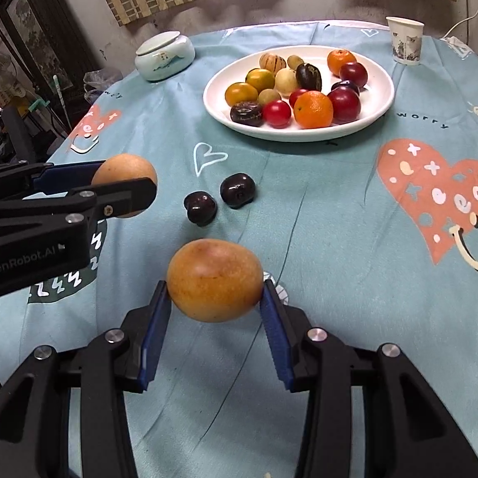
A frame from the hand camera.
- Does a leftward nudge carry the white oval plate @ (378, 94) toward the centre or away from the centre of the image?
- Toward the centre
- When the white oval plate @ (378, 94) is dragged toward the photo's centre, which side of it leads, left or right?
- Left
